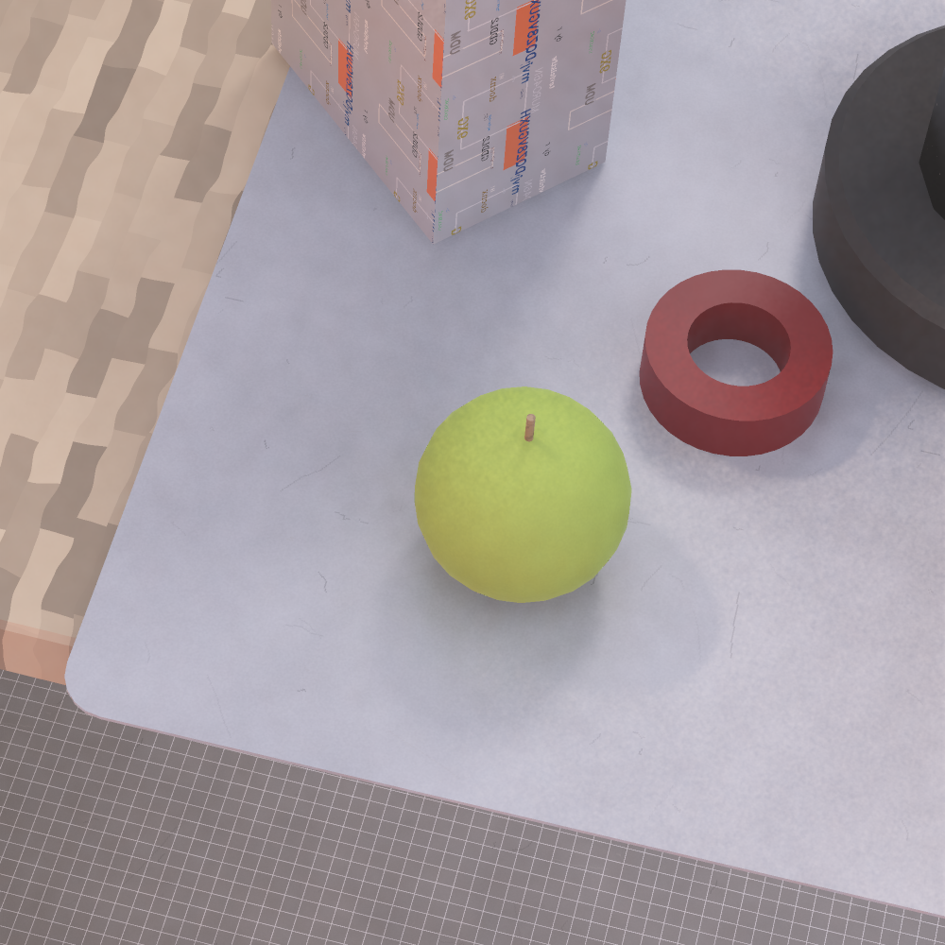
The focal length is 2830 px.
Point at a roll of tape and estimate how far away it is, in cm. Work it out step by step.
Location: (714, 402)
Edges: (643, 348), (827, 377)
Apparent size = sqrt((827 - 643)^2 + (377 - 348)^2) = 186 px
Physical size: about 5.7 cm
Distance = focal length * physical size / apparent size = 2830 * 5.7 / 186 = 86.7 cm
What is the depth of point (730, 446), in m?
0.865
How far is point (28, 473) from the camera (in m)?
0.856
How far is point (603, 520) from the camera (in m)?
0.803
